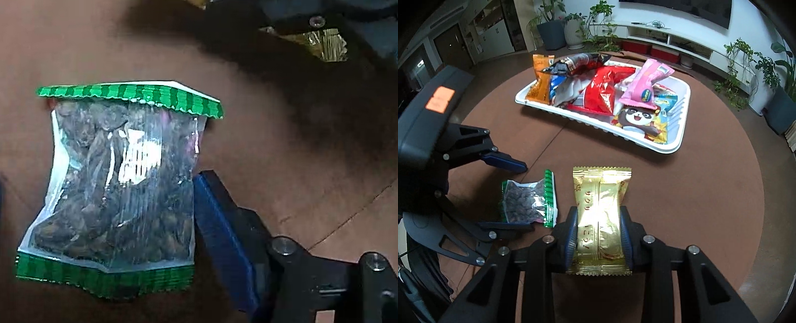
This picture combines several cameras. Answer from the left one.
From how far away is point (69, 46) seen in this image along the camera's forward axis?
12.9 centimetres

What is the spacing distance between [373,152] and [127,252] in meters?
0.133

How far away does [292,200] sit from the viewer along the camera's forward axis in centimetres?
15.0

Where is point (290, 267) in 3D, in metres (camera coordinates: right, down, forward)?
(0.024, 0.026, 0.081)

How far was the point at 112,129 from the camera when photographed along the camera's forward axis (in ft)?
0.375

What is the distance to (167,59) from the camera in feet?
0.458

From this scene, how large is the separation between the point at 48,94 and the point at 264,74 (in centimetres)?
9.5

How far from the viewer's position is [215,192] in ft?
0.363

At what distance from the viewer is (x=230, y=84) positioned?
0.147 m

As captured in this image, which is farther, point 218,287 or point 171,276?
point 218,287

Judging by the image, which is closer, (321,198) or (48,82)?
(48,82)

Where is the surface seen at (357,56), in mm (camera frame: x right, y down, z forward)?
(93, -51, 173)

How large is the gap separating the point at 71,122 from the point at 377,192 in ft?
0.505

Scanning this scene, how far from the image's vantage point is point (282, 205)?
0.148m

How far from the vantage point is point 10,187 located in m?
0.116

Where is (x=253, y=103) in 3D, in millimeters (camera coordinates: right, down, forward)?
(24, -24, 149)

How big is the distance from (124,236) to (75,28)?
0.291 feet

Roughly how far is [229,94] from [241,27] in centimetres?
3.4

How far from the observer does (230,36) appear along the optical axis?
0.150 metres

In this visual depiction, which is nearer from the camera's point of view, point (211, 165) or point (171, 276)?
point (171, 276)

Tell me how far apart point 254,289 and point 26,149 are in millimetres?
97
